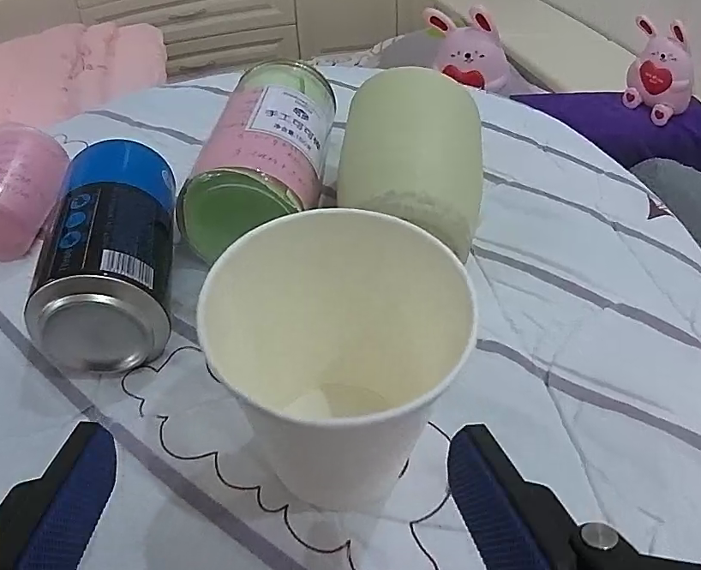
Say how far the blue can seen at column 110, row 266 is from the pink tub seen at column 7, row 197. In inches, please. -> I get 4.9 inches.
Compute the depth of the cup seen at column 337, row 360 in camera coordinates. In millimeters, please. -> Roughly 187 millimeters.
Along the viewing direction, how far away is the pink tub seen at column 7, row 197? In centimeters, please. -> I'd say 25.2 centimeters.
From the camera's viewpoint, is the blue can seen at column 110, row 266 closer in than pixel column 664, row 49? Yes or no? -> Yes
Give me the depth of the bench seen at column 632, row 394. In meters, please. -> It's 0.208 meters away.
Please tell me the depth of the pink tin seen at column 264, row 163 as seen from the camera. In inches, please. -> That's 9.1 inches.
